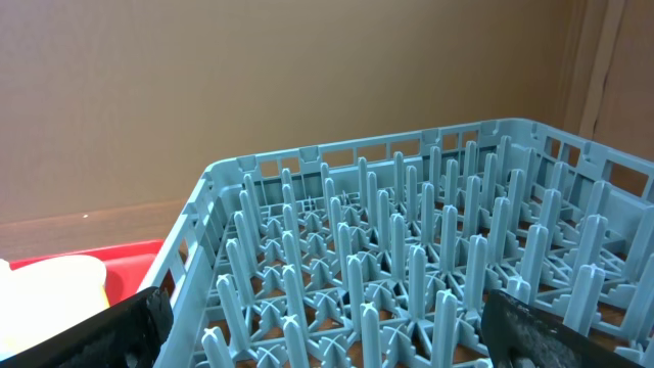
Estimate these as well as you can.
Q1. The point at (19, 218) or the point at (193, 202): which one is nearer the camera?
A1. Looks like the point at (193, 202).

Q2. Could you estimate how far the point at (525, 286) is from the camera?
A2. Estimated at 0.285 m.

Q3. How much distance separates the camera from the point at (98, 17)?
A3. 0.489 m from the camera.

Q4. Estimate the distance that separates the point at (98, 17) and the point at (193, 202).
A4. Just about 0.356 m.

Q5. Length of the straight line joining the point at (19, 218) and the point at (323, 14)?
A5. Close to 0.646 m.

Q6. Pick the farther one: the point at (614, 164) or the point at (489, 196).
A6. The point at (489, 196).

